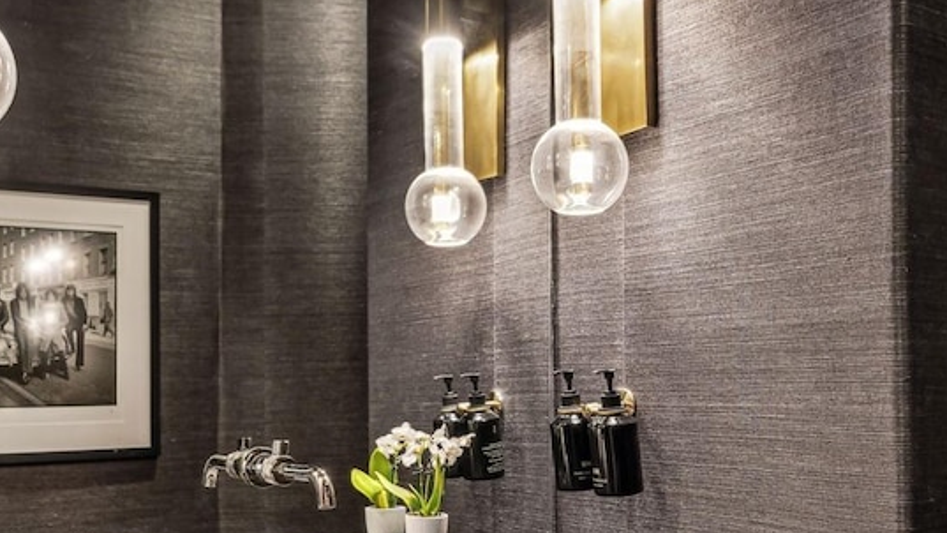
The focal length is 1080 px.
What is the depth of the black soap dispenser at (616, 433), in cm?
174.5
